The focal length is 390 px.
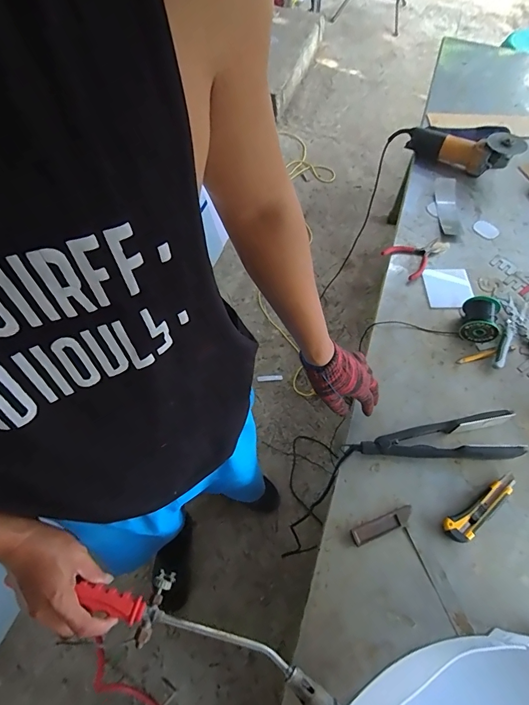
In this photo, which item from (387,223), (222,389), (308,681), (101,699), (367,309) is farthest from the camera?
(387,223)

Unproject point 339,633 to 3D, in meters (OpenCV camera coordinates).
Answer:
(0.110, 0.415, 0.558)

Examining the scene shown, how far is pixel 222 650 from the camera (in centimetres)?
116.5

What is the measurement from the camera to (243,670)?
113.6 centimetres

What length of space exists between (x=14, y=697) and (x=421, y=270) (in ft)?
5.253

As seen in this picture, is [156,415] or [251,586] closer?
[156,415]

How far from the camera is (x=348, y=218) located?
2099 millimetres

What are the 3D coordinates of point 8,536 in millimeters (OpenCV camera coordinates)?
(-286, 205, 435)

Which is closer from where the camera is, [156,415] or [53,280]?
[53,280]

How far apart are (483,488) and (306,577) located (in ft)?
2.594

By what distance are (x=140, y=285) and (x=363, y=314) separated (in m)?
1.658

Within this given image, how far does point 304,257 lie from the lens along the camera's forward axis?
477 millimetres

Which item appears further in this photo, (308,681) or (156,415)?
(308,681)

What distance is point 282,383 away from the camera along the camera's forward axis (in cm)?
157.8

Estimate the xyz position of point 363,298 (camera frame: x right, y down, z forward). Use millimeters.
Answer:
(460, -251, 1805)

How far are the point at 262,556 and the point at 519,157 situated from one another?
1414 millimetres

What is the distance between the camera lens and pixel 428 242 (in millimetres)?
929

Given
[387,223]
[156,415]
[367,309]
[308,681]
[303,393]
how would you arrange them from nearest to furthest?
[156,415] < [308,681] < [303,393] < [367,309] < [387,223]

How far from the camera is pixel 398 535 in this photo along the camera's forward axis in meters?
0.617

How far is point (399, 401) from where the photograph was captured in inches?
28.98

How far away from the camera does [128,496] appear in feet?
1.294

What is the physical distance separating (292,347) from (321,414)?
12.62 inches

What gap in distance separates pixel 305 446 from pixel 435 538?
842 millimetres
